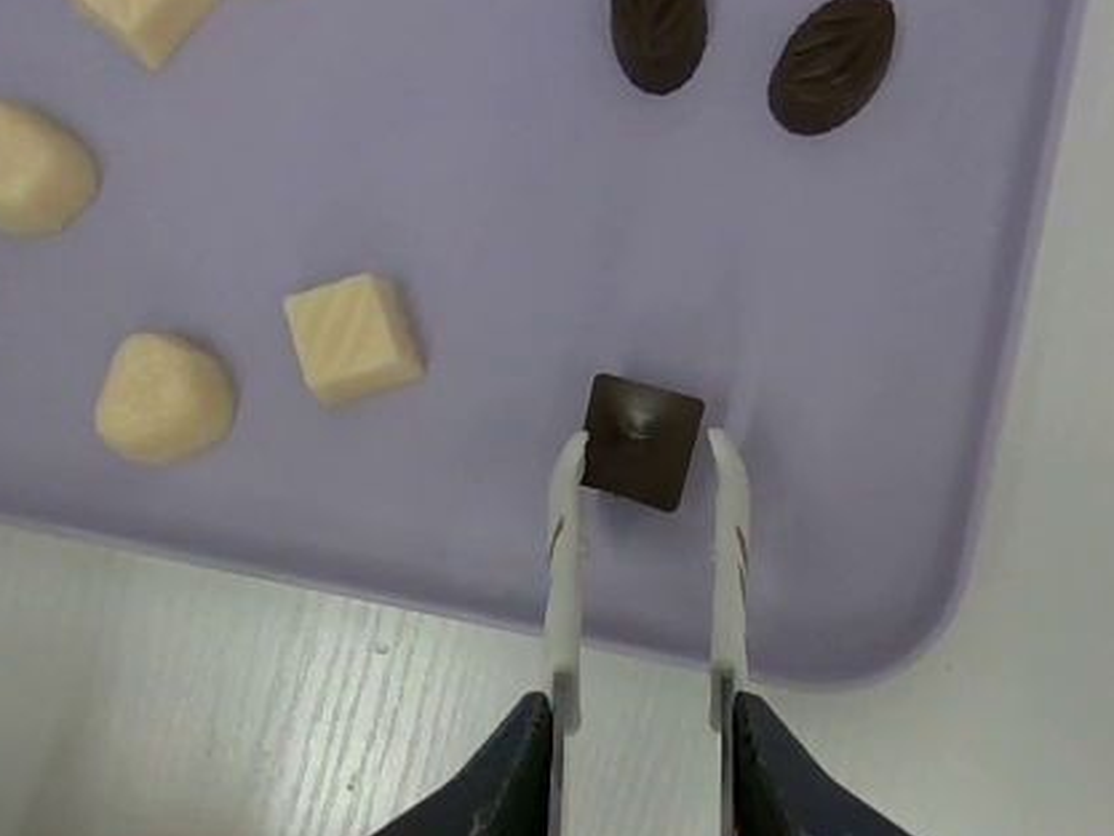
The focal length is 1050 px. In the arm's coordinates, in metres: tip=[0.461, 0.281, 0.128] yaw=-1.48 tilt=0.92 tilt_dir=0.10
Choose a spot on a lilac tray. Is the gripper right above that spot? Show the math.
Lilac tray: at (426, 121)
Going straight down, the gripper lands at: (654, 680)
Gap right in the picture ≈ -0.056 m
Gap up in the picture ≈ 0.142 m
Picture right, in the arm's axes = (cos(yaw), sin(yaw)) = (cos(-1.48), sin(-1.48)) = (0.091, -0.996)
Picture up, in the arm's axes = (-sin(yaw), cos(yaw)) = (0.996, 0.091)
Move = gap right × picture right + gap up × picture up = -0.056 × (0.091, -0.996) + 0.142 × (0.996, 0.091) = (0.136, 0.069) m
New position = tip + move = (0.461, 0.281) + (0.136, 0.069) = (0.597, 0.350) m
Length of the move = √(0.136² + 0.069²) = 0.153 m
Lined up (within 0.02 m)? 0.153 ≥ 0.02, so no
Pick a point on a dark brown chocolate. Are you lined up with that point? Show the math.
Dark brown chocolate: at (834, 62)
Going straight down, the gripper lands at: (654, 680)
Gap right in the picture ≈ 0.045 m
Gap up in the picture ≈ 0.146 m
Picture right, in the arm's axes = (cos(yaw), sin(yaw)) = (cos(-1.48), sin(-1.48)) = (0.091, -0.996)
Picture up, in the arm's axes = (-sin(yaw), cos(yaw)) = (0.996, 0.091)
Move = gap right × picture right + gap up × picture up = 0.045 × (0.091, -0.996) + 0.146 × (0.996, 0.091) = (0.150, -0.032) m
New position = tip + move = (0.461, 0.281) + (0.150, -0.032) = (0.611, 0.249) m
Length of the move = √(0.150² + (-0.032)²) = 0.153 m
Lined up (within 0.02 m)? 0.153 ≥ 0.02, so no
